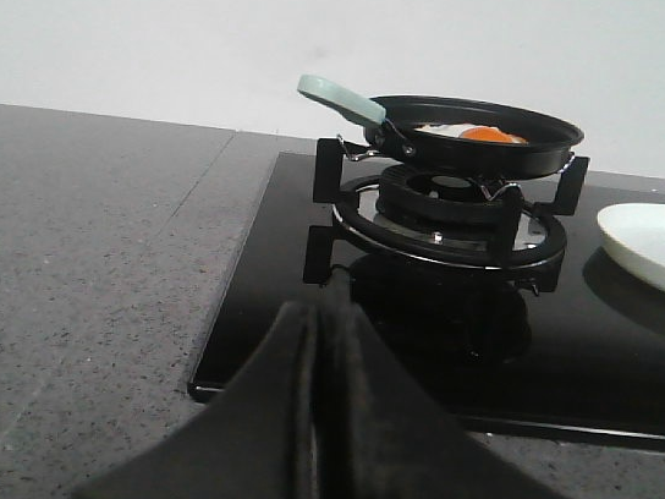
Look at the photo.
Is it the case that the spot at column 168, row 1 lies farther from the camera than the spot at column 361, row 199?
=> yes
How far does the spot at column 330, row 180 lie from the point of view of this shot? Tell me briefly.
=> Depth: 17.6 inches.
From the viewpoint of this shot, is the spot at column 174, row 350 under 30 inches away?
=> yes
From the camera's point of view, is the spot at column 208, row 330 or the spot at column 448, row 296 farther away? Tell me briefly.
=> That's the spot at column 448, row 296.
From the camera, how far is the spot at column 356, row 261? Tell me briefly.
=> The camera is 15.6 inches from the spot at column 356, row 261.
